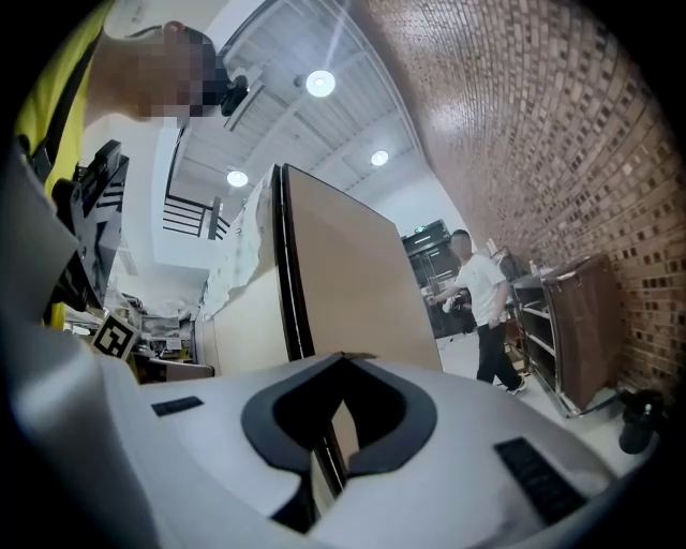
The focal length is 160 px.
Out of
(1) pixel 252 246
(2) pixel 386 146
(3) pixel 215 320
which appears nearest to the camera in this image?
(1) pixel 252 246

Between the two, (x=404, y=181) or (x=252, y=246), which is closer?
(x=252, y=246)

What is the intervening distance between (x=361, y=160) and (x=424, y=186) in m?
2.224

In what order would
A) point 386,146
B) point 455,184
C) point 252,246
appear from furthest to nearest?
1. point 386,146
2. point 455,184
3. point 252,246

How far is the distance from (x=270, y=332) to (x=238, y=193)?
5.996 meters

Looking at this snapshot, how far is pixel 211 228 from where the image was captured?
2705 mm

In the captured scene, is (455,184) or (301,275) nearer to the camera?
(301,275)

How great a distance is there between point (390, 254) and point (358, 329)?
1.638 feet

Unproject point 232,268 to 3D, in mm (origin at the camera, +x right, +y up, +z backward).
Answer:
(-425, 13, -543)

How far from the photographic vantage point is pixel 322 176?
5031 mm

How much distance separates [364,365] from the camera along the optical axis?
0.291ft

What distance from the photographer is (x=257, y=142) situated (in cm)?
336.7

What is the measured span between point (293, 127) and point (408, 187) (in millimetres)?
3881

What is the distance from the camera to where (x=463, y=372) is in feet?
5.912

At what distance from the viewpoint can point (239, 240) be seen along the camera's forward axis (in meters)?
0.571

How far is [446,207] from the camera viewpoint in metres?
4.022

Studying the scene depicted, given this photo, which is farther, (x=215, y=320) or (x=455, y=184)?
(x=455, y=184)

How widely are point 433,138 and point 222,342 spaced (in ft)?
15.081

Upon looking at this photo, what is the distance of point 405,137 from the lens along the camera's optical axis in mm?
4066

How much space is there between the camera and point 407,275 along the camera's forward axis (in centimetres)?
91.0

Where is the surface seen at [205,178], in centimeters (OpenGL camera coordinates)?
(-421.8, 284.9, -360.7)

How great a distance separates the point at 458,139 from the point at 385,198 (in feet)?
11.359

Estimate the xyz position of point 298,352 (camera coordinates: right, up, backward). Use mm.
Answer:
(-105, -184, -343)
